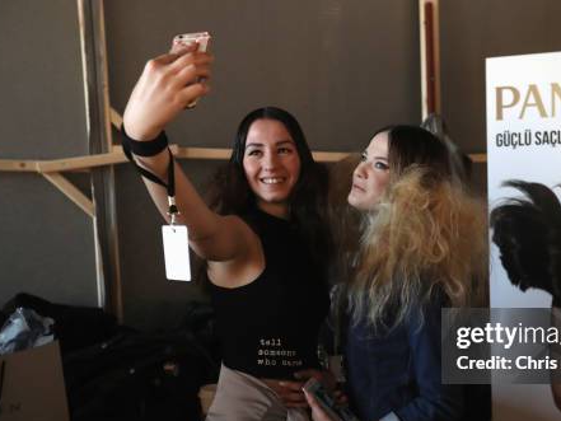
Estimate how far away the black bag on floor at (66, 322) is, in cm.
226.4
